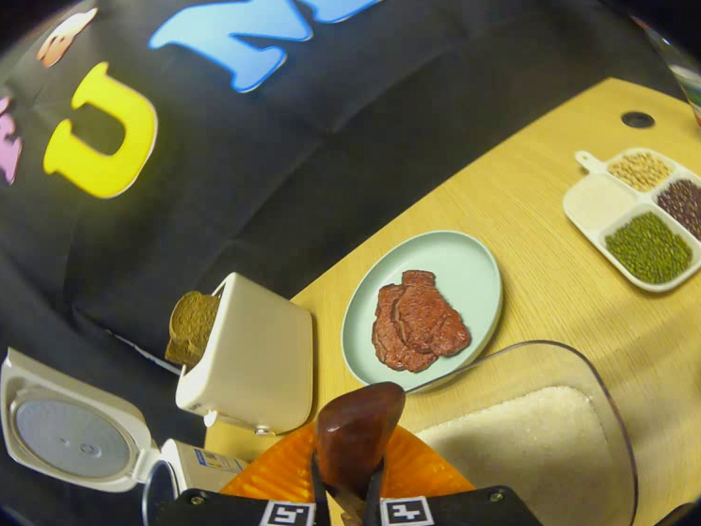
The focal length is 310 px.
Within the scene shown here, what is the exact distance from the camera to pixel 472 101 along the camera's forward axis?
41.7 centimetres

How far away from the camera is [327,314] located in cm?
49.4

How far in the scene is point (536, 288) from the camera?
0.256 metres

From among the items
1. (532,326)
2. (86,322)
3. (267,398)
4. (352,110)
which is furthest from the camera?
(86,322)

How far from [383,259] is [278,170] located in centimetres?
25.9

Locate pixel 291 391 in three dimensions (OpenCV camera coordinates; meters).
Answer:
(-0.080, 0.197, 0.368)

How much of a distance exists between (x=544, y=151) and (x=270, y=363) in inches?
20.41

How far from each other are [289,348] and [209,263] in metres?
0.314

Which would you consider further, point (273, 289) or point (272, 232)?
point (273, 289)

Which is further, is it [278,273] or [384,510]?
[278,273]

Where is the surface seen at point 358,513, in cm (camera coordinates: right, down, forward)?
(0.4, 11.4, 8.1)

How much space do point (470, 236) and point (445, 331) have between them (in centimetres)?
13.0

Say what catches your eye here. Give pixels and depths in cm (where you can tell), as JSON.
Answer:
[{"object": "pale green plate", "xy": [465, 272], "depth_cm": 32.8}, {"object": "open cooker", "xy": [69, 438]}, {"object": "bottle", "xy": [700, 99]}, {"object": "dark wooden spoon", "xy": [356, 433], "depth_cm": 7.5}, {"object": "wooden table", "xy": [549, 277], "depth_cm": 25.2}]

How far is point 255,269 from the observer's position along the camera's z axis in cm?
61.8

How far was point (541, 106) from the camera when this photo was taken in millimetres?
404

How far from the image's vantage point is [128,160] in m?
0.437

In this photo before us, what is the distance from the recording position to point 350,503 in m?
0.081

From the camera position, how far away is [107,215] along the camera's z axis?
0.484 m
